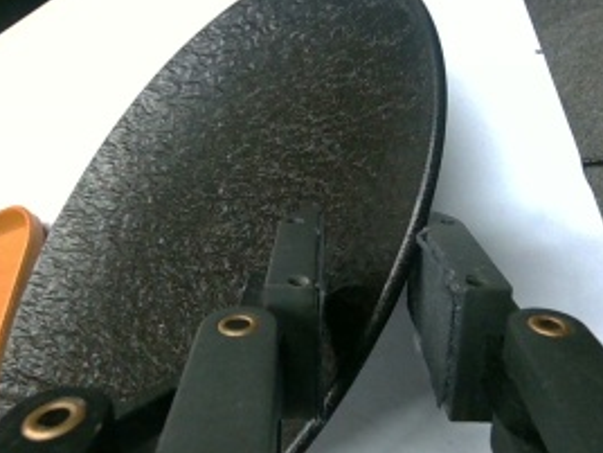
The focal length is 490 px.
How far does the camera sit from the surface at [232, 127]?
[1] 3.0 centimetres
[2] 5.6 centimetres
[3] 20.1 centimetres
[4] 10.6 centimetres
[3] 20.1 centimetres
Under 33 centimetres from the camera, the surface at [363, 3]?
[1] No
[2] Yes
[2] Yes
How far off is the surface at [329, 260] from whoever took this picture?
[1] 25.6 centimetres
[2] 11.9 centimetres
[2] 11.9 centimetres
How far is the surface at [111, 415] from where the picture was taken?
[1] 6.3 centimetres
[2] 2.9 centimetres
[1] 6.3 centimetres
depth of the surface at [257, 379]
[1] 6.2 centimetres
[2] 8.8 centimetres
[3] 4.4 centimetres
[1] 6.2 centimetres
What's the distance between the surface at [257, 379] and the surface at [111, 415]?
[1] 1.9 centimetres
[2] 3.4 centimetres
[1] 1.9 centimetres
